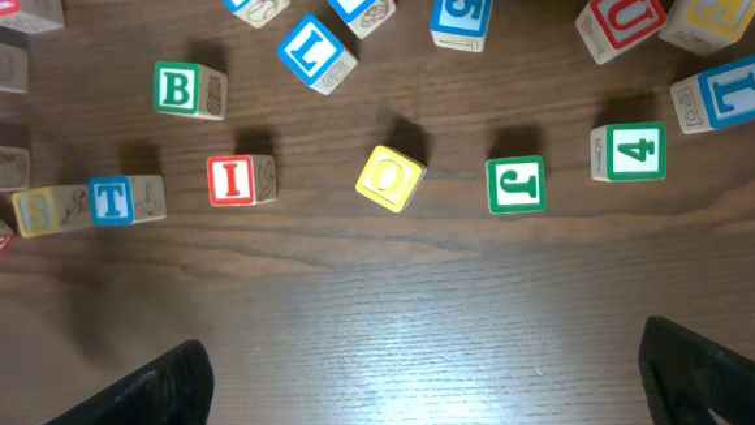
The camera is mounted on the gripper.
Question: If you were moving the green-faced cube at (x=626, y=144) instead, would you move it left or right, as the camera sees it, to put it dead centre?
Answer: left

Question: Suppose the green-faced cube at (x=626, y=144) and the yellow-faced cube at (x=392, y=175) switched positions. On which side of the yellow-faced cube at (x=392, y=175) would the green-faced cube at (x=626, y=144) then be, right or left?
Answer: left

Question: If the yellow-faced cube at (x=392, y=175) were mistakenly moved to exactly where the green cube at (x=189, y=85) is, would it shift to the right or left?
Answer: left

Question: Moving the green cube at (x=189, y=85) away from the photo's centre by pushing: which side is the pusher on, right or left?
Answer: right

Question: If a waterline drawn on the image rose steadily from its bottom edge, which of the yellow-faced cube at (x=392, y=175) or the green cube at (x=189, y=85) would it reach first?
Answer: the yellow-faced cube

